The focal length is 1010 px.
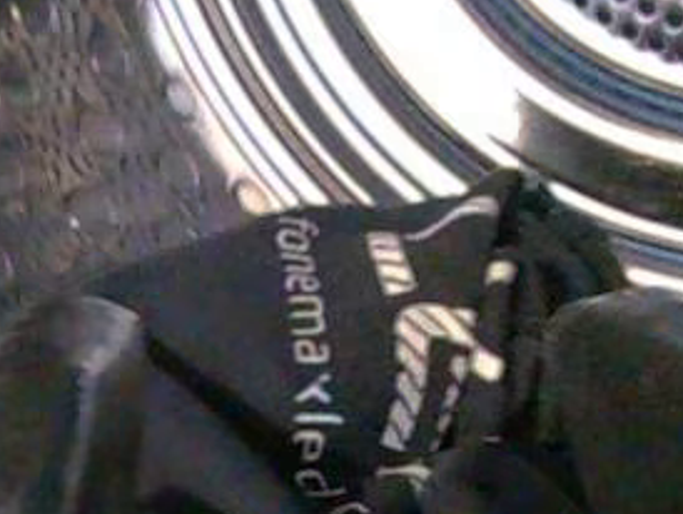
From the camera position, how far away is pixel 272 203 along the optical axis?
49.6 cm

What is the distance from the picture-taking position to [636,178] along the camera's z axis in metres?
0.49

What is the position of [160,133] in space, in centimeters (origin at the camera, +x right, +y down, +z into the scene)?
(-8.6, -5.8, 48.0)

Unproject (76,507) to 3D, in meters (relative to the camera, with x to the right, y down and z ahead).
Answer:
(-0.017, 0.016, 0.061)

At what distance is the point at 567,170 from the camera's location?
0.50 m

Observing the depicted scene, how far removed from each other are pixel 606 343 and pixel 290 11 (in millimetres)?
425

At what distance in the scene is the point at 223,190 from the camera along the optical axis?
0.49m

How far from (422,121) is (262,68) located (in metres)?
0.08

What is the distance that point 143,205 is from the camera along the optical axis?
46.6cm

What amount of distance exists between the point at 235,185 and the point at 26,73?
111 millimetres

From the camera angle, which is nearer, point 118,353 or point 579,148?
point 118,353

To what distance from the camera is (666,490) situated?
8.1 centimetres

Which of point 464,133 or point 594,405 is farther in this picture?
point 464,133

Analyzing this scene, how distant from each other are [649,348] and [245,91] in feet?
1.39

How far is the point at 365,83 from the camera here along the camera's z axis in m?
0.50

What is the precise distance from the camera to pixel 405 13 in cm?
50.6

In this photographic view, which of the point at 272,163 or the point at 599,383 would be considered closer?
the point at 599,383
